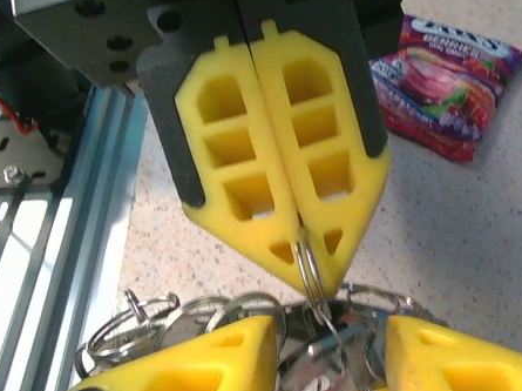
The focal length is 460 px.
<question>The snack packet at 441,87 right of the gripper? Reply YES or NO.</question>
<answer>YES.</answer>
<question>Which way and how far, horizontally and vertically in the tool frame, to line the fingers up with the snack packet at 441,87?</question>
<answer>Right 9.8 centimetres, down 4.0 centimetres.</answer>
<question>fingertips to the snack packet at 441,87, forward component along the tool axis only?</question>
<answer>31.9 centimetres.</answer>
